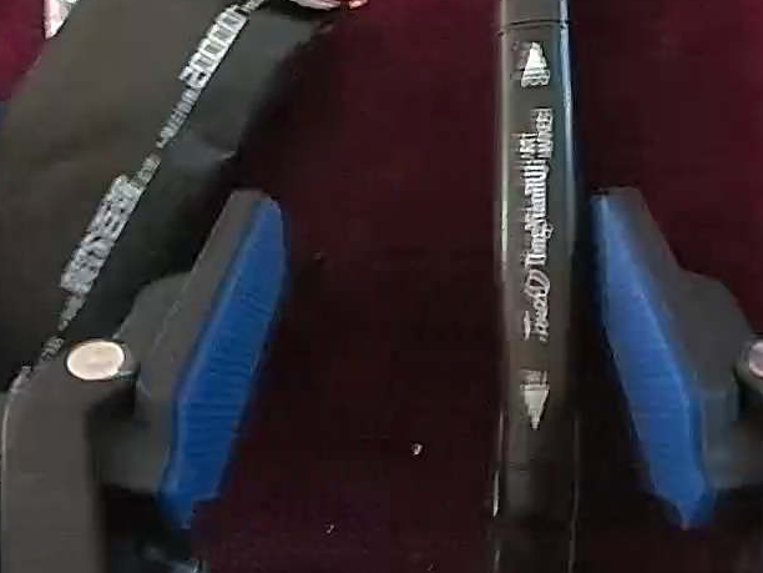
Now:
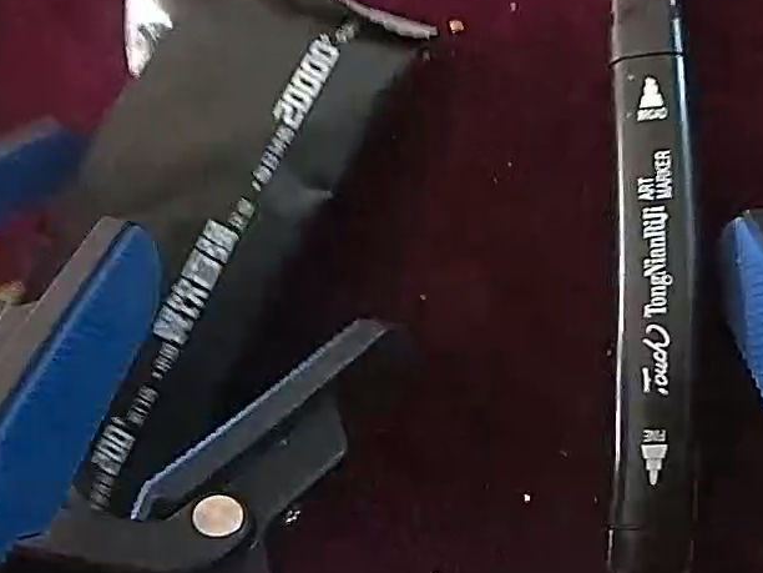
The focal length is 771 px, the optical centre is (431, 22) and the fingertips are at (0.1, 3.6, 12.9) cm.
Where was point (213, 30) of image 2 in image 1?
out of view
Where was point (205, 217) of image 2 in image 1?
[112, 174]
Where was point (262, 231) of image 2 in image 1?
[164, 187]
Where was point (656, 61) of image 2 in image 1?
[541, 28]
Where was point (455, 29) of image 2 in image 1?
[357, 5]
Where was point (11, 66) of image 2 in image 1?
out of view
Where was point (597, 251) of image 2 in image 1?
[481, 215]
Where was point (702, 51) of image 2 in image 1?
[587, 27]
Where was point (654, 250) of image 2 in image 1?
[534, 203]
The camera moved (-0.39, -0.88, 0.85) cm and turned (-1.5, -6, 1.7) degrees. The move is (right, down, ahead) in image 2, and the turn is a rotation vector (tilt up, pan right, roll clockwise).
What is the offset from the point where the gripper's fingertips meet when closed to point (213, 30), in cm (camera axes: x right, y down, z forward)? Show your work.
Match in image 1: out of view, so can't triangulate
Depth by eye ≈ 14.2 cm
Right of the camera = (x − centre x) × depth ÷ focal length = (213 − 431) × 14.2 ÷ 771 = -4.0 cm
Down from the camera = (y − centre y) × depth ÷ focal length = (30 − 22) × 14.2 ÷ 771 = 0.1 cm
From the fingertips = (right, down, depth) − fingertips = (-4.0, 0.1, 14.2) − (0.1, 3.6, 12.9) = (-4.1, -3.5, 1.3) cm
Between the fingers? no
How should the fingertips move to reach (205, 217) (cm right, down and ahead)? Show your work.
Match in image 1: (112, 174)
Lens distortion: large, but it mostly cancels out here
Corrected for the turn = (112, 174) rotated by (1.5, 6, -1.7) degrees = (208, 156)
Disparity in y = 156 − 217 = -61 px
Pixels from centre = 156 − 22 = 134 px
Depth = (focal length × move down − pixels from centre × move ahead) ÷ disparity = (771 × (-0.88) − 134 × 0.85) ÷ (-61) = (-678.48 − 113.9) ÷ (-61) = -792.38 ÷ (-61) = 13.0 cm
Right of the camera ≈ -4.0 cm
Down from the camera ≈ 3.5 cm
From the fingertips = (right, down, depth) − fingertips = (-4.0, 3.5, 13.0) − (0.1, 3.6, 12.9) = (-4.1, -0.1, 0.1) cm
Between the fingers? maybe
